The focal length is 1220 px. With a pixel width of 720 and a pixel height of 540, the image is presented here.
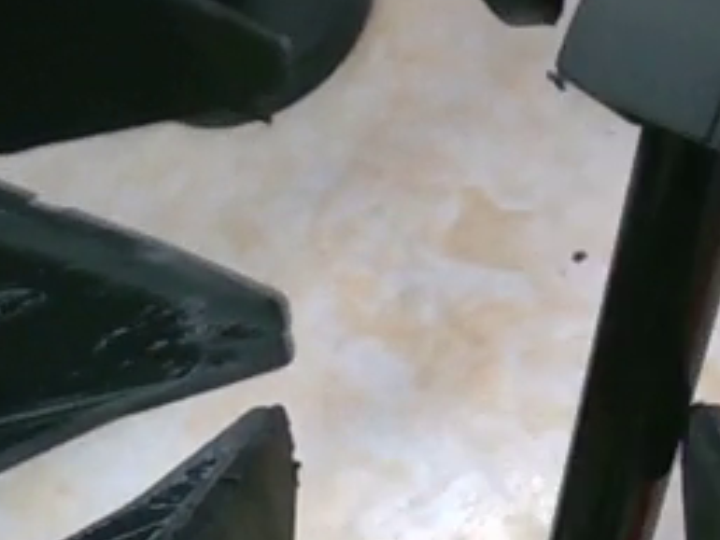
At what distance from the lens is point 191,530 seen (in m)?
0.104

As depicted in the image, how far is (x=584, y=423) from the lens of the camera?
139mm

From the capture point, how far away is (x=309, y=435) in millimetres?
414

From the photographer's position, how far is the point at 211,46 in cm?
24.4

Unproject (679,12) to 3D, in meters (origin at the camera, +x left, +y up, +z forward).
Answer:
(-0.030, 0.024, 0.110)

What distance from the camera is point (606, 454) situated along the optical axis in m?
0.137

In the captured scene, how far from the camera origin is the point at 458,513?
1.238ft

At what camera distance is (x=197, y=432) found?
1.422 feet

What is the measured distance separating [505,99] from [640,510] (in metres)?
0.327

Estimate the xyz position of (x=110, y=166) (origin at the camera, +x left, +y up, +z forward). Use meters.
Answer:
(0.100, 0.043, 0.518)

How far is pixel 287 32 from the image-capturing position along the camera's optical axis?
0.497 meters

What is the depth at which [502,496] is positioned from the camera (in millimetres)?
374

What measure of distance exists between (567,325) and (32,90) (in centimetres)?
20.4

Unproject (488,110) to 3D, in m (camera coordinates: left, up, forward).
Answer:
(-0.050, 0.060, 0.455)

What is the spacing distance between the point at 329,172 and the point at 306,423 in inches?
4.09

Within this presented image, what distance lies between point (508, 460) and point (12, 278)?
0.240 meters
